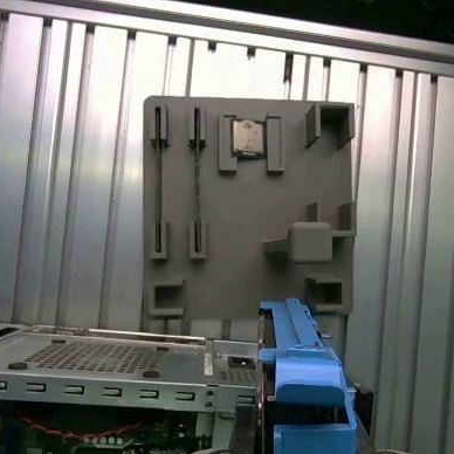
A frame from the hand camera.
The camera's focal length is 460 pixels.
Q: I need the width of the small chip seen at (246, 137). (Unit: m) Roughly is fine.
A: 0.03 m
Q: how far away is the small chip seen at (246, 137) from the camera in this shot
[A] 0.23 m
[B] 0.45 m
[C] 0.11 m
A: B
